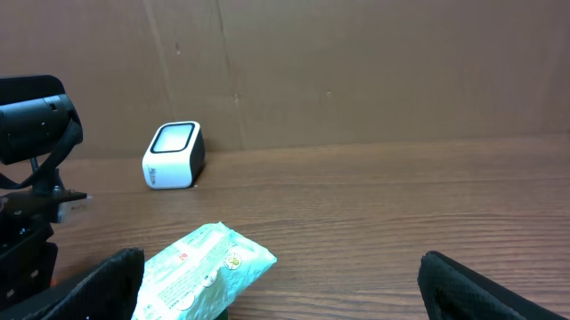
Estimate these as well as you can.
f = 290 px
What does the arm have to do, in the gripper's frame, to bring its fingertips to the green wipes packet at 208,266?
Left by 2.0 in, down by 3.0 in, forward by 3.0 in.
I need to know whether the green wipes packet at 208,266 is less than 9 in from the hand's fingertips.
Yes.
